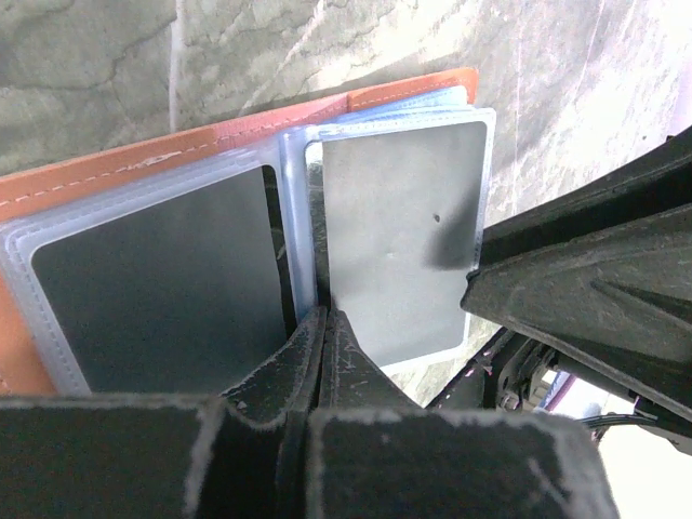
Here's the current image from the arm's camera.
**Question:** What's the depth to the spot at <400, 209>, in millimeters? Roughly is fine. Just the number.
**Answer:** 138

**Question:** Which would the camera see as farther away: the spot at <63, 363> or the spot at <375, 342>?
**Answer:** spot at <375, 342>

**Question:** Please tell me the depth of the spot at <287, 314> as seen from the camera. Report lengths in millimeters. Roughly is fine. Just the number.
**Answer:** 129

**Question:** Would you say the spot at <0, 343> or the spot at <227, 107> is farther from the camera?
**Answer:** spot at <227, 107>

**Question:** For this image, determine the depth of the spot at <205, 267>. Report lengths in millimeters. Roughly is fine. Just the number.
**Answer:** 106

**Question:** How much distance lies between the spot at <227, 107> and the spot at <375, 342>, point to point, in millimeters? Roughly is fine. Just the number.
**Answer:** 88

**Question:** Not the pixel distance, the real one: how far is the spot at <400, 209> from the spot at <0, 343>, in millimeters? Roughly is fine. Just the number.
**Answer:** 101

